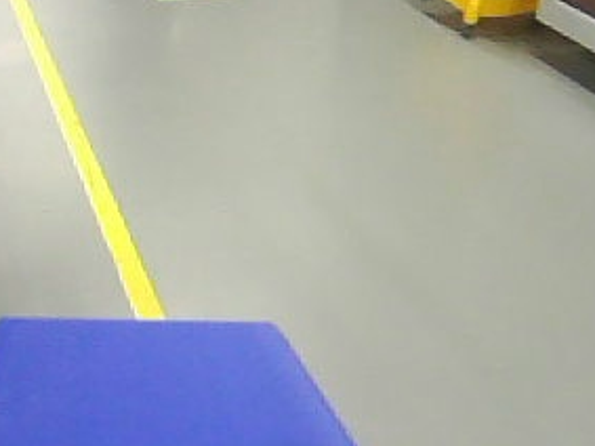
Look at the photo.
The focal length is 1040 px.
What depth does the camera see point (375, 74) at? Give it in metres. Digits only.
3.07

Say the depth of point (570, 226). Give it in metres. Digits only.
2.35

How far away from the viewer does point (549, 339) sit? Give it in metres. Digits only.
1.96

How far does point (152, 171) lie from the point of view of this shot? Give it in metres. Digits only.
2.44

